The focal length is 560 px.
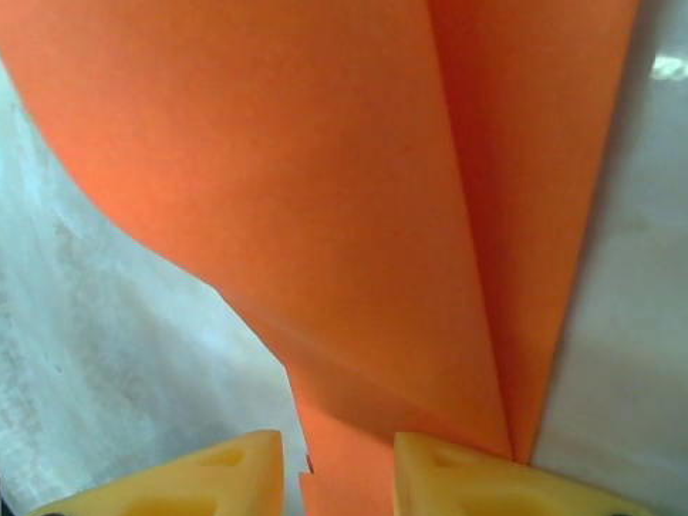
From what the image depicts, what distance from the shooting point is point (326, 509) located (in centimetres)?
11.0

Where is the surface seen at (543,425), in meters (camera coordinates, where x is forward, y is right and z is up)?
(0.074, 0.026, -0.022)

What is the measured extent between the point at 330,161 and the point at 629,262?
3.9 cm

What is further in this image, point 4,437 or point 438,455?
point 4,437

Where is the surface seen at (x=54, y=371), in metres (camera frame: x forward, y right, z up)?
(0.218, -0.114, -0.045)

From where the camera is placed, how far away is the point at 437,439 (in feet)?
0.28

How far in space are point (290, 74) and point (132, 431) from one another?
5.71 inches

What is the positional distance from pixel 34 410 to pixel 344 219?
0.24 metres

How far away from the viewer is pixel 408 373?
3.32 inches

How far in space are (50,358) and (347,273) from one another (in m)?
0.18

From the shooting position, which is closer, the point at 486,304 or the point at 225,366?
the point at 486,304

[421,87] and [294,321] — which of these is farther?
[294,321]

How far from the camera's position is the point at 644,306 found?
0.06 meters

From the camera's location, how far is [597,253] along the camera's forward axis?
62mm

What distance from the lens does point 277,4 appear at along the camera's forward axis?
0.07 metres

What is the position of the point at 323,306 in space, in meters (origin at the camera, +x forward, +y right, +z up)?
(0.086, -0.003, -0.007)

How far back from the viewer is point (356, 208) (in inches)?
3.06

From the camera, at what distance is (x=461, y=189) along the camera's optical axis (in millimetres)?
70

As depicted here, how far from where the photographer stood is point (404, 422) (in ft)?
0.29

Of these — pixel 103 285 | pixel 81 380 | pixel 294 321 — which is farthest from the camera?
pixel 81 380

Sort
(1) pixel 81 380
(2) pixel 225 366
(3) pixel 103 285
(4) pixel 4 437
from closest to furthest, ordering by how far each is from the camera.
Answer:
(2) pixel 225 366, (3) pixel 103 285, (1) pixel 81 380, (4) pixel 4 437
